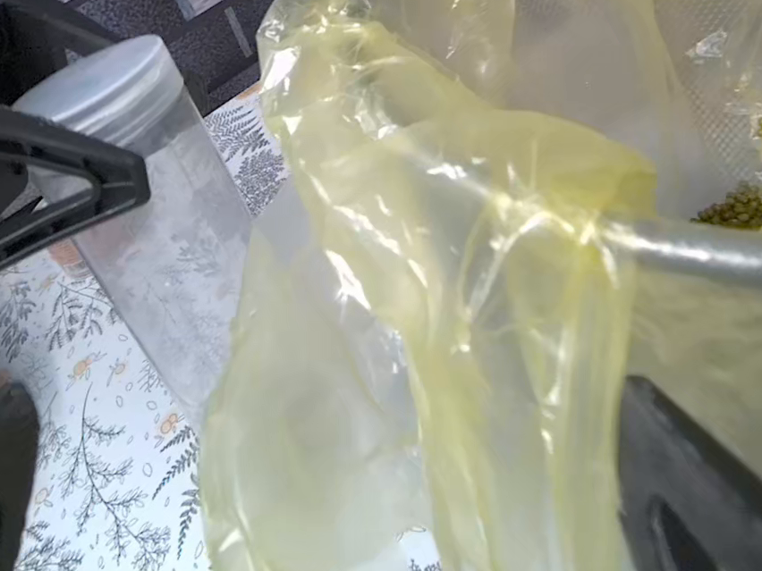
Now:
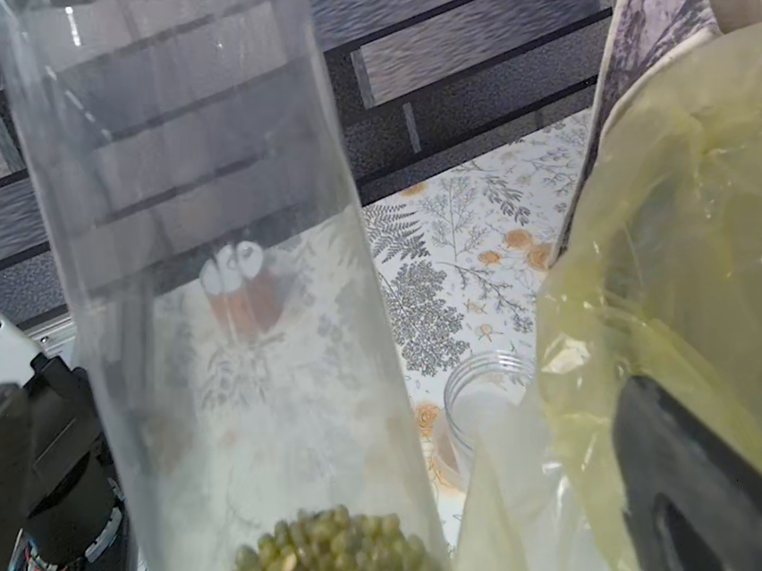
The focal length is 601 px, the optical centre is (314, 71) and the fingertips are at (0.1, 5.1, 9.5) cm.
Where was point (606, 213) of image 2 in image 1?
out of view
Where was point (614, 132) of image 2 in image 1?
out of view
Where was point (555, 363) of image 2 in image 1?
[268, 80]
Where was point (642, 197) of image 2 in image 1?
out of view
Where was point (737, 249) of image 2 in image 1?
out of view
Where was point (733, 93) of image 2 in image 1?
out of view
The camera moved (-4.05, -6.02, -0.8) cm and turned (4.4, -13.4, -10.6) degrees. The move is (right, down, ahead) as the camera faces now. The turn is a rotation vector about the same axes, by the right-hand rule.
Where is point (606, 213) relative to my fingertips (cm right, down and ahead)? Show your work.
In image 1: out of view, so can't triangulate
Depth ≈ 21.7 cm
Right of the camera ≈ 10.5 cm
Down from the camera ≈ 4.8 cm
Offset = (right, down, depth) - fingertips = (10.5, 4.8, 21.7) - (0.1, 5.1, 9.5) = (10.4, -0.3, 12.2) cm
Would closing now pinch that exact spot? no
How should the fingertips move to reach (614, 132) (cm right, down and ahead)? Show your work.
In image 1: out of view, so can't triangulate
Depth ≈ 25.9 cm
Right of the camera ≈ 12.9 cm
Down from the camera ≈ 2.4 cm
Offset = (right, down, depth) - fingertips = (12.9, 2.4, 25.9) - (0.1, 5.1, 9.5) = (12.8, -2.7, 16.4) cm
Would closing now pinch that exact spot? no
